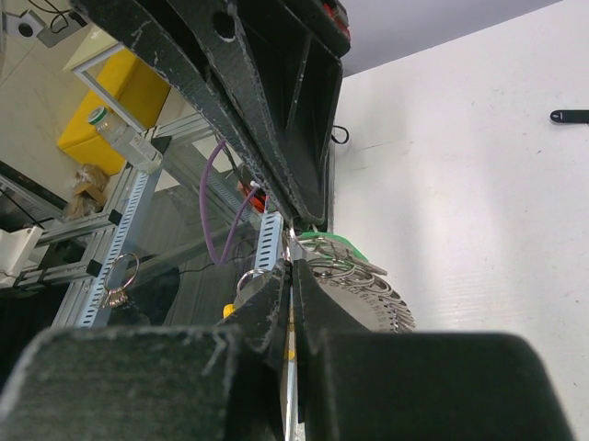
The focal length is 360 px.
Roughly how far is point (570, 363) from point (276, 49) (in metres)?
0.365

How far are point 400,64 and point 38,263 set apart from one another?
36.75 inches

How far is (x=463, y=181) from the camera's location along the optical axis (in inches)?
18.32

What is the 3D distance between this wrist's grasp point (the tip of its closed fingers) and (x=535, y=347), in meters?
0.313

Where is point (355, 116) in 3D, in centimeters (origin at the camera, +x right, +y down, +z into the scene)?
(10.5, -18.7, 62.6)

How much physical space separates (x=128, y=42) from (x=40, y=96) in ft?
9.262

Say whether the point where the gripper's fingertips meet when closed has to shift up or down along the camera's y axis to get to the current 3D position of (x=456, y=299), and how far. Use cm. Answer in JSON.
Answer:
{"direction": "down", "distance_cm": 6.6}

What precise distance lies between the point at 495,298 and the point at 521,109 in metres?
0.277

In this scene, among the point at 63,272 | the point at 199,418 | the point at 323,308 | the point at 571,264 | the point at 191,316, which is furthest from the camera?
the point at 63,272

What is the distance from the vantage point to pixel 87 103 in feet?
8.292

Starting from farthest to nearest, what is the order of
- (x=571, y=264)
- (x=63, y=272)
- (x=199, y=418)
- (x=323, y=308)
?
(x=63, y=272) > (x=571, y=264) > (x=323, y=308) > (x=199, y=418)

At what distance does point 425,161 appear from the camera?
0.509 m

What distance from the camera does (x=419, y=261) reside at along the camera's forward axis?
0.433 meters

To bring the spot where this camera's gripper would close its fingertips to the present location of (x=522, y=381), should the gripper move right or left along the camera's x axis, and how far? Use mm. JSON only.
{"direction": "right", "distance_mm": 21}

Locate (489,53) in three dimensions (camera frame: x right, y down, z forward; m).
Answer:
(0.308, -0.270, 0.565)

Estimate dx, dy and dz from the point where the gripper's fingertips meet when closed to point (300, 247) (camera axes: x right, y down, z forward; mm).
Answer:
(3, -7, 4)

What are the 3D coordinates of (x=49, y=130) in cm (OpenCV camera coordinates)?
(-163.5, -61.8, 235.0)

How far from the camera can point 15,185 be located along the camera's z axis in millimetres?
2116

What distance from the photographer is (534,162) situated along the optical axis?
43.6 centimetres

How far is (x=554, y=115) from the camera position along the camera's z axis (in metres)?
0.448

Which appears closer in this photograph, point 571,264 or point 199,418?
point 199,418

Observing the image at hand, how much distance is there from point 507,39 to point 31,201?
2599 millimetres

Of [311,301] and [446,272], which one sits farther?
[446,272]

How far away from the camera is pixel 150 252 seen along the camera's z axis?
0.792 m

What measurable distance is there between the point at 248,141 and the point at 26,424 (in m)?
0.121

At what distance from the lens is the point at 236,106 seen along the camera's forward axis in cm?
13.4

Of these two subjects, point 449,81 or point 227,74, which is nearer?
point 227,74
